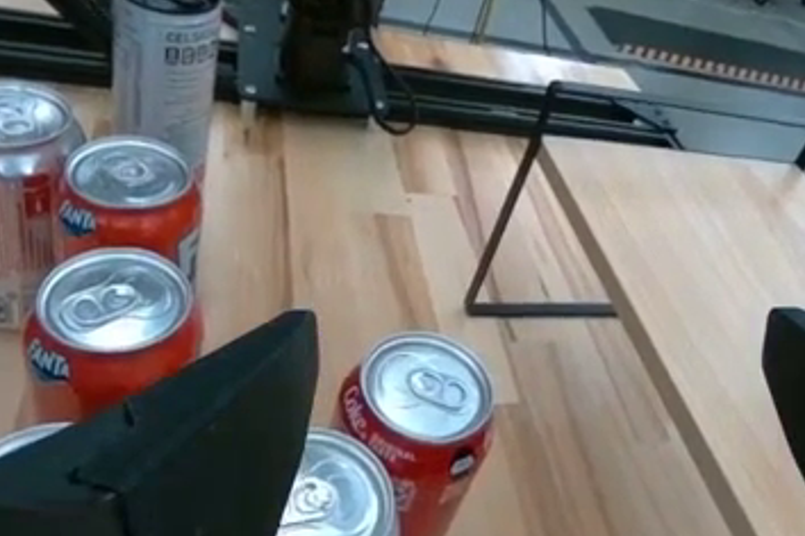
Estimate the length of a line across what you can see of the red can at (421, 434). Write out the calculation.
Physical span ≈ 8.4 cm
Edge pixels: (393, 336), (448, 526)
Span in the image = √((448 - 393)² + (526 - 336)²) = 198 px
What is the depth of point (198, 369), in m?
0.08
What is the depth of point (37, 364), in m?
0.27
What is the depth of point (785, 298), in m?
0.37
